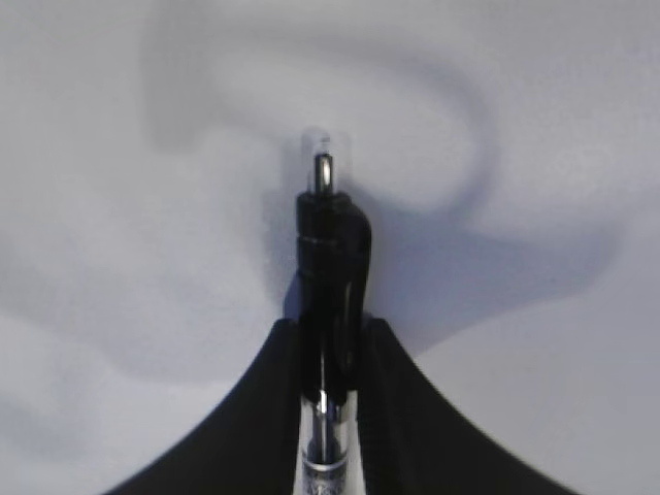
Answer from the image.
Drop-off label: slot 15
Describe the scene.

A pen with a black grip, a metallic tip and a clear barrel points up the image between two dark gripper fingers. Behind it is a pale, whitish surface with soft bluish-grey shadows. The image is somewhat blurry.

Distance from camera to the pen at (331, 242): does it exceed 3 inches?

Yes

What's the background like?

A plain, pale whitish surface with soft shadows

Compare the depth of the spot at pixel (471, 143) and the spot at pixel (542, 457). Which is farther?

The spot at pixel (542, 457)

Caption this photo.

Pen between dark gripper fingers

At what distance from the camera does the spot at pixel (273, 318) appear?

4.9 inches

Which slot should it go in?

It should go in slot 15.

